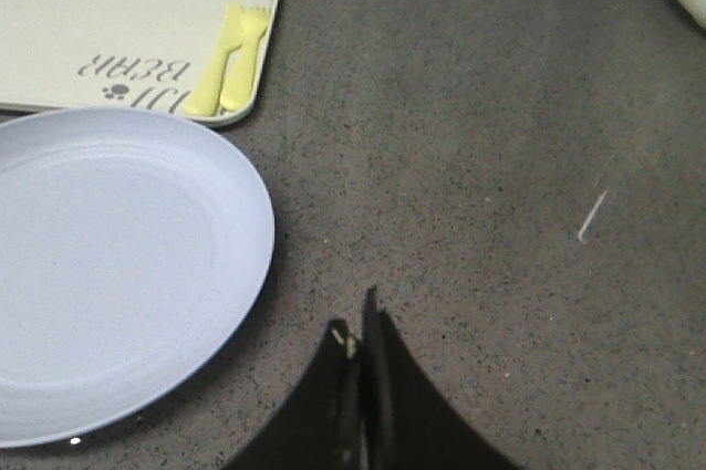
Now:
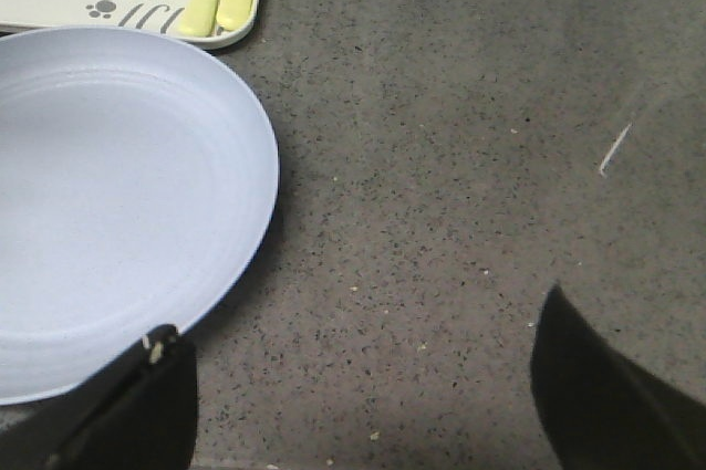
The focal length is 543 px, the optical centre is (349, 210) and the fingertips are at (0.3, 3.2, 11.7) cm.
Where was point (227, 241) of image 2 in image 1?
[225, 298]
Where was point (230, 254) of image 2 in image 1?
[227, 310]
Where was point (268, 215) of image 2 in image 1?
[263, 274]
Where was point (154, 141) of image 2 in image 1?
[160, 207]
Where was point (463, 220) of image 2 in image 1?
[443, 279]
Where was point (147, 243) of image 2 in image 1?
[151, 300]
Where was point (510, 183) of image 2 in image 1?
[486, 245]
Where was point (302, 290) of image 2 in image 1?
[294, 343]
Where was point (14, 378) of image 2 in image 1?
[23, 424]
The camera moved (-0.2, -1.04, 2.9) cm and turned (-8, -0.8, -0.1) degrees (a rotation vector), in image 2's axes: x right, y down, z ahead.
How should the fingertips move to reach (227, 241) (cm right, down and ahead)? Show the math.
Same point in image 1: (225, 298)
Lens distortion: small
With the camera's turn undone = (225, 298) rotated by (8, 0.8, 0.1) degrees = (234, 221)
Shift in y = 221 - 241 = -20 px
Pixels from centre = 221 - 210 = 11 px
Depth = (focal length * move down - pixels from centre * move ahead) / shift = (543 * (-1.04) - 11 * 2.9) / (-20) = (-564.72 - 31.9) / (-20) = -596.62 / (-20) = 29.8 cm
Right of the camera = (x - centre x) * depth / focal length = (227 - 349) * 29.8 / 543 = -6.7 cm
Down from the camera = (y - centre y) * depth / focal length = (241 - 210) * 29.8 / 543 = 1.7 cm
From the fingertips = (right, down, depth) - fingertips = (-6.7, 1.7, 29.8) - (0.3, 3.2, 11.7) = (-7.0, -1.5, 18.1) cm
Would closing now pinch that exact spot? no
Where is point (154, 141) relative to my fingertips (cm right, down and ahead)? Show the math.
Same point in image 1: (160, 207)
Lens distortion: small
With the camera's turn undone = (160, 207) rotated by (8, 0.8, 0.1) degrees = (167, 130)
Shift in x = 167 - 154 = 13 px
Pixels from centre = 167 - 349 = -182 px
Depth = (focal length * move right - pixels from centre * move ahead) / shift = (543 * (-0.2) - (-182) * 2.9) / 13 = (-108.6 - (-527.8)) / 13 = 419.2 / 13 = 32.2 cm
Right of the camera = (x - centre x) * depth / focal length = (154 - 349) * 32.2 / 543 = -11.6 cm
Down from the camera = (y - centre y) * depth / focal length = (141 - 210) * 32.2 / 543 = -4.1 cm
From the fingertips = (right, down, depth) - fingertips = (-11.6, -4.1, 32.2) - (0.3, 3.2, 11.7) = (-11.9, -7.3, 20.5) cm
Would closing now pinch that exact spot? no
